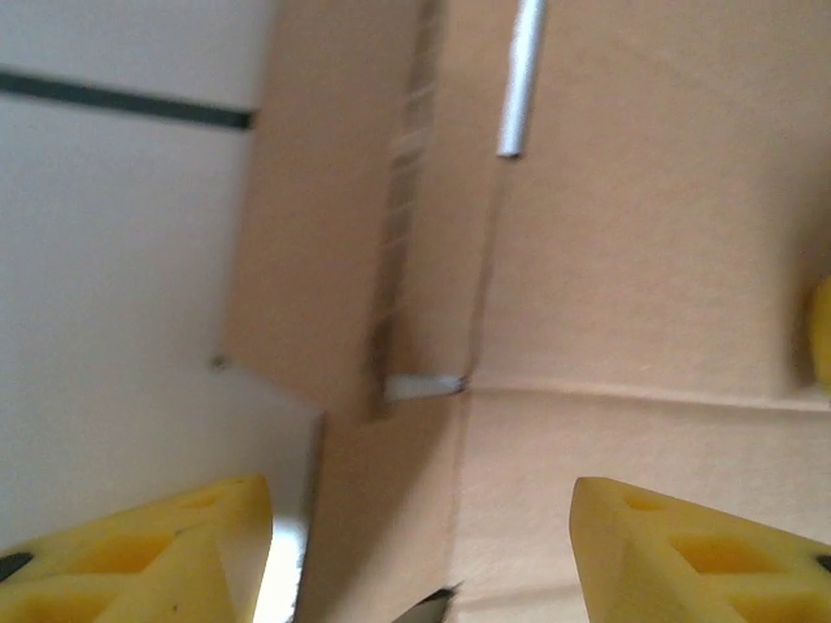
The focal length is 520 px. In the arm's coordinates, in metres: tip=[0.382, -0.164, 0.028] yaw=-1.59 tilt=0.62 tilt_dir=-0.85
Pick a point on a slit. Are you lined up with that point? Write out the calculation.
Slit: at (520, 78)
Where the gripper would land, going straight down: (381, 470)
Error right in the picture ≈ 0.034 m
Error up in the picture ≈ 0.087 m
Picture right, in the arm's axes = (cos(yaw), sin(yaw)) = (cos(-1.59), sin(-1.59)) = (-0.019, -1.000)
Picture up, in the arm's axes = (-sin(yaw), cos(yaw)) = (1.000, -0.019)
Move = error right · picture right + error up · picture up = 0.034 · (-0.019, -1.000) + 0.087 · (1.000, -0.019) = (0.086, -0.036) m
Goal = tip + move = (0.382, -0.164) + (0.086, -0.036) = (0.468, -0.200) m
Distance to move = √(0.086² + (-0.036)²) = 0.093 m
Lined up (within 0.02 m)? 0.093 ≥ 0.02, so no
